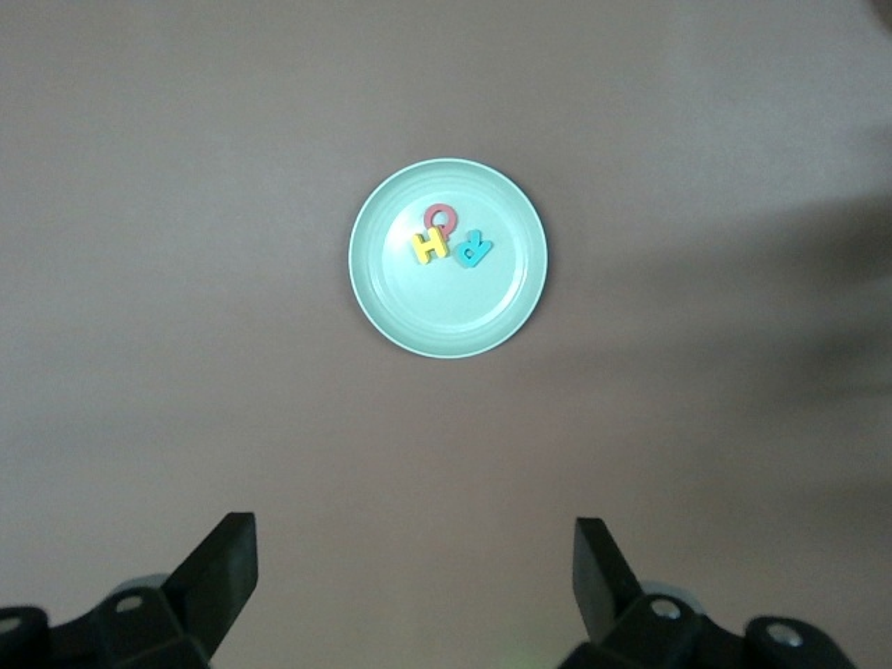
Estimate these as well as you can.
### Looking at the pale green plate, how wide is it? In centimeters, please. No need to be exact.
20

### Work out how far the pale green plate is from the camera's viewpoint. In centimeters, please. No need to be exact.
57

